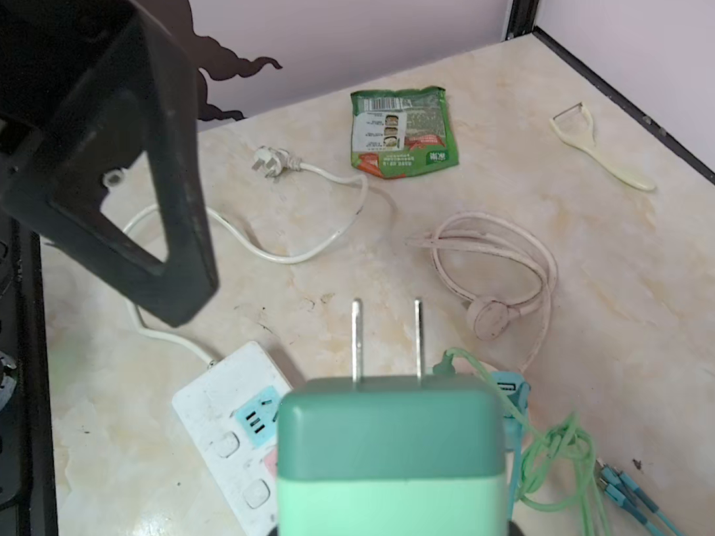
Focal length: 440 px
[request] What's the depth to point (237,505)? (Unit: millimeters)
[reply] Looks like 302 millimeters.
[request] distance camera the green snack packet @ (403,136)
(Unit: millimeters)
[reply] 548 millimeters or so.
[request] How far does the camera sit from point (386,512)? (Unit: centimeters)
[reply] The camera is 7.3 centimeters from point (386,512).
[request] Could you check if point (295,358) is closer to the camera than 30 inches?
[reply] yes
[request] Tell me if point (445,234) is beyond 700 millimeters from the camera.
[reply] no
